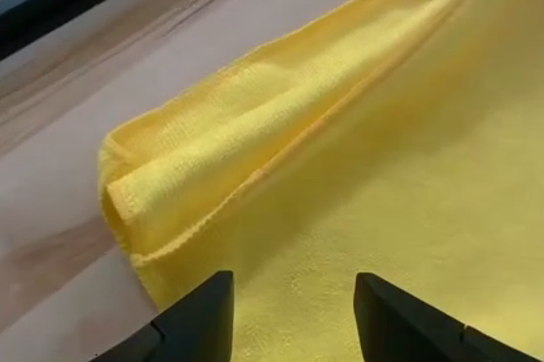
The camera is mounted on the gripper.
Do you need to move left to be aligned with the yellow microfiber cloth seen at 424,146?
No
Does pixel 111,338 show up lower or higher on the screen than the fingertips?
Lower
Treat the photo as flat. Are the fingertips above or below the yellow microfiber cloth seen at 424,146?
Below
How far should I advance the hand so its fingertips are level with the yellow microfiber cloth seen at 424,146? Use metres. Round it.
0.09 m
